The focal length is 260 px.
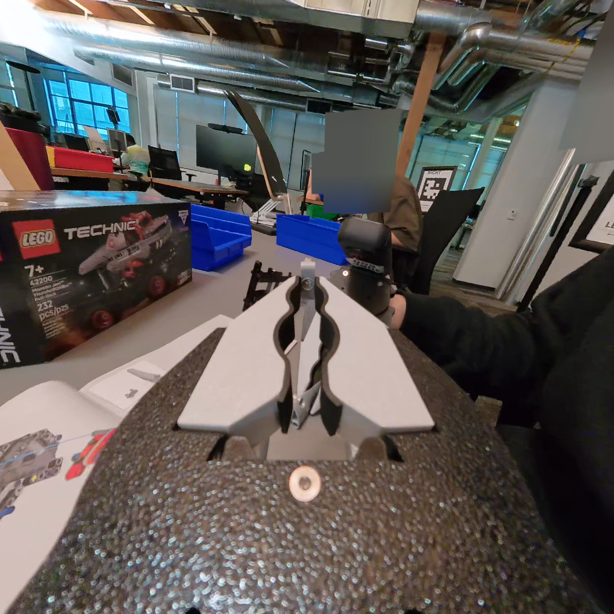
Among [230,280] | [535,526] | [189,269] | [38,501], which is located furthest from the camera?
[230,280]

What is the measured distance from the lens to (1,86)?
4748 mm

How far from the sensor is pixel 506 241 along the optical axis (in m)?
3.51

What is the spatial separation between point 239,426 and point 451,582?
0.156 ft

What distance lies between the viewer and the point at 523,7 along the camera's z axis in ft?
9.06

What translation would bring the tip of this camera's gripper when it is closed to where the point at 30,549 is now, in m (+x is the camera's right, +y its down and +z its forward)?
(-0.136, 0.133, -0.026)

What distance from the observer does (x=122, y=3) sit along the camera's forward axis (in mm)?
3971

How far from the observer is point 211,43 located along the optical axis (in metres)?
4.66

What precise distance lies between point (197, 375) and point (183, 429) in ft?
0.06

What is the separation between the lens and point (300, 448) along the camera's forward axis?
213 millimetres

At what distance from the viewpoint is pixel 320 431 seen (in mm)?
231

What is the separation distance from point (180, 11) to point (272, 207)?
16.587 ft

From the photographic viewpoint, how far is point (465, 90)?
392.2 cm

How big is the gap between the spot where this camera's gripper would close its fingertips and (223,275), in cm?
42.7

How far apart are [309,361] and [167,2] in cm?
478.7

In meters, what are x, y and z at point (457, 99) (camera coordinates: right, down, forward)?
(2.381, -3.276, 4.076)

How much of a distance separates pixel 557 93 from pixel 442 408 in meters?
4.62

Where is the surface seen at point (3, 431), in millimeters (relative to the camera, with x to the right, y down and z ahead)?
(-195, 80, 165)

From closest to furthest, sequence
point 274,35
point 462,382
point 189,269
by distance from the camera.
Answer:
point 462,382, point 189,269, point 274,35

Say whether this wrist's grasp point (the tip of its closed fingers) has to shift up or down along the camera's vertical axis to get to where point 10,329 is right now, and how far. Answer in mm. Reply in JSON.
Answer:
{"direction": "down", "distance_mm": 34}

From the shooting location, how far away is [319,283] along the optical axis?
0.12m

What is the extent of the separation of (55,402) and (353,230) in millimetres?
259

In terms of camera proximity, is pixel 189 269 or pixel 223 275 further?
pixel 223 275

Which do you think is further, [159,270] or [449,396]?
[159,270]

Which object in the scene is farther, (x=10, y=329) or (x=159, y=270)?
(x=159, y=270)

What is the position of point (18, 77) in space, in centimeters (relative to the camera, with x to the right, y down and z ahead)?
(-539.8, -429.7, 481.8)

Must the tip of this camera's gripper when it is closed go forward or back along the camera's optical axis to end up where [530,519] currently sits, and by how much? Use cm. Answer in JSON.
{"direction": "back", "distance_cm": 10.4}
